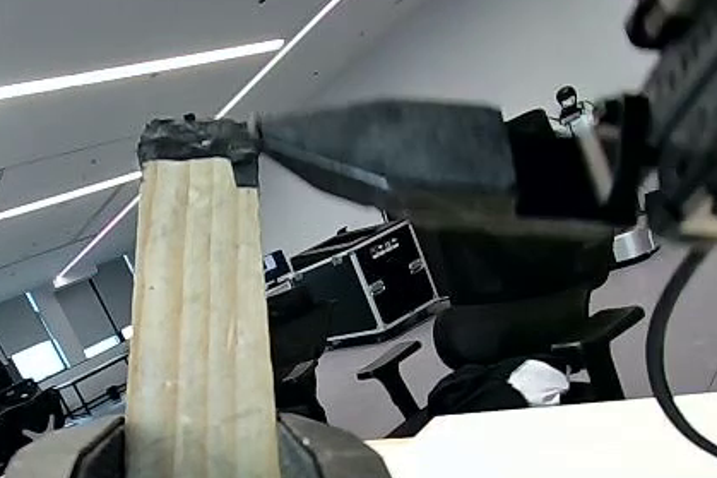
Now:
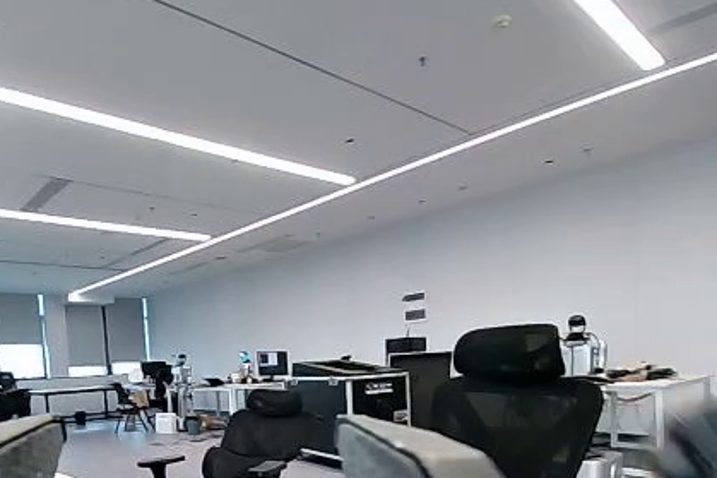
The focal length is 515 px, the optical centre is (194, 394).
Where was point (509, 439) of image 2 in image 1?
[529, 243]
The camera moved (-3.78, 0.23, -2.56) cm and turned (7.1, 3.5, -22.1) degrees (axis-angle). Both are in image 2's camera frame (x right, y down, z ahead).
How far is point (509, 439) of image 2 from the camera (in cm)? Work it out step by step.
Same point in image 1: (529, 243)
Lens distortion: small
Corrected for the turn = (529, 243) rotated by (-7.1, -3.5, 22.1) degrees = (501, 436)
Disparity in x = 501 - 509 = -8 px, too small to triangulate
Depth ≈ 142.7 cm
